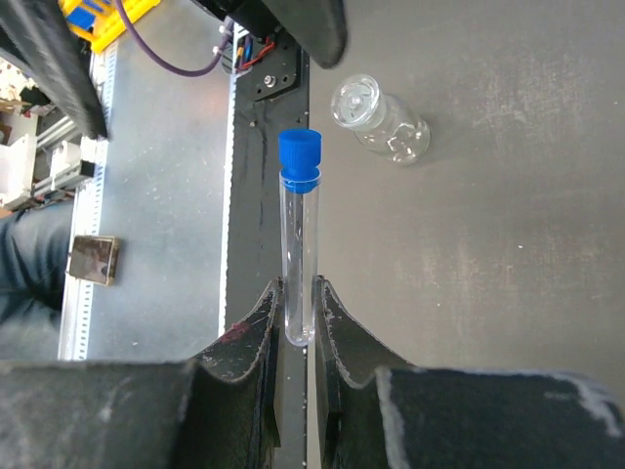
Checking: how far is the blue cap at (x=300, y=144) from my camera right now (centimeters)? Roughly 11 centimeters from the viewpoint.
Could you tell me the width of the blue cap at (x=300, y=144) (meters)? About 0.01 meters.
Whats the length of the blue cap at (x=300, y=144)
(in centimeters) I'd guess 2 centimeters.
